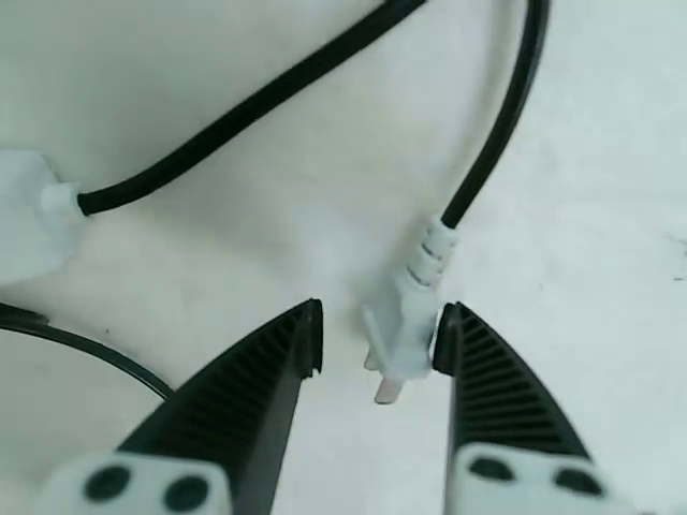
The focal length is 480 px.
The real-world distance between the plug located at column 413, row 300 and pixel column 181, row 273 is approximately 68 millimeters.
The straight-line distance between pixel column 497, row 164 and pixel column 597, row 159 is 22 millimeters.
Pixel column 17, row 482 is at a depth of 228 millimeters.
Of the pair pixel column 277, row 261 and pixel column 497, row 164, the one farther out is pixel column 277, row 261.
The real-world distance between pixel column 498, row 115 and pixel column 307, row 151 is approximately 44 millimeters.
From the viewpoint of this photo, the plug located at column 413, row 300 is 125 millimeters away.
From where the picture was taken, pixel column 597, row 159 is about 112 millimeters away.
